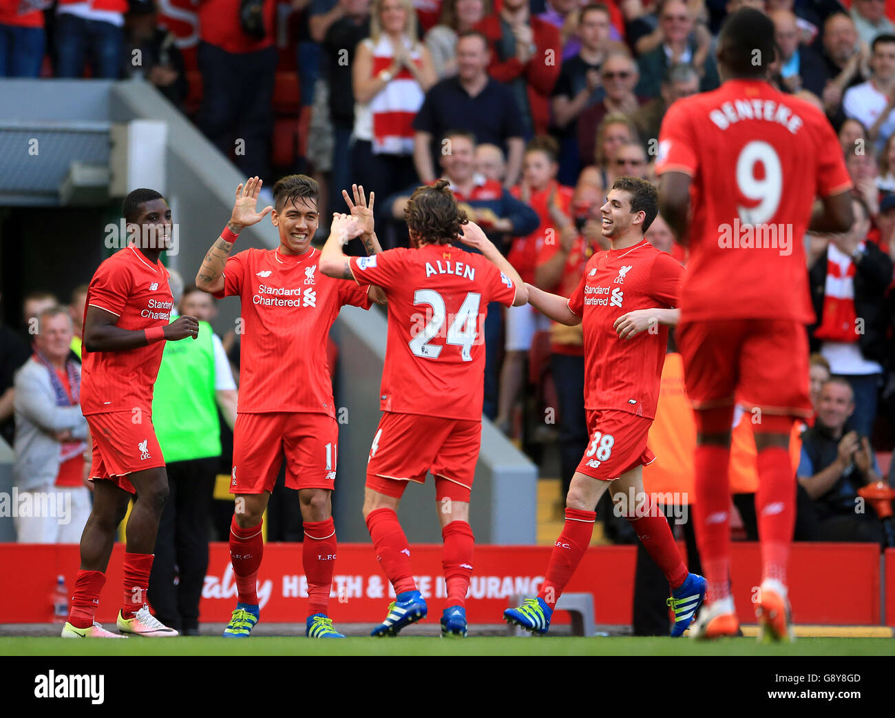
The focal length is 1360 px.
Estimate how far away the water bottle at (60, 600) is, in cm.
964.1
